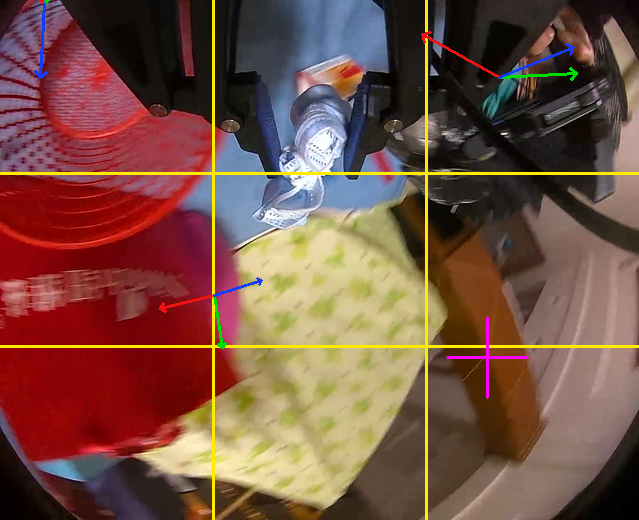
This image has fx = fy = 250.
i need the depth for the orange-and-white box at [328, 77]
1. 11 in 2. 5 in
1. 11 in
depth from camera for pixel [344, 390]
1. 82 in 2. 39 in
2. 39 in
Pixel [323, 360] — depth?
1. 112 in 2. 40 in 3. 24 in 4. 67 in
2. 40 in
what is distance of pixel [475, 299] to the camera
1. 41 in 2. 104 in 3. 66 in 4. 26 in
1. 41 in
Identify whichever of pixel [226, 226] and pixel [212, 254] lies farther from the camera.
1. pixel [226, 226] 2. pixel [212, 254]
1. pixel [226, 226]
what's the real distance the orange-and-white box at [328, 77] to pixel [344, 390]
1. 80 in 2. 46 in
2. 46 in
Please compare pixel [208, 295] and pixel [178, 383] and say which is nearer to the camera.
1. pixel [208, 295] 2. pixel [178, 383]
2. pixel [178, 383]
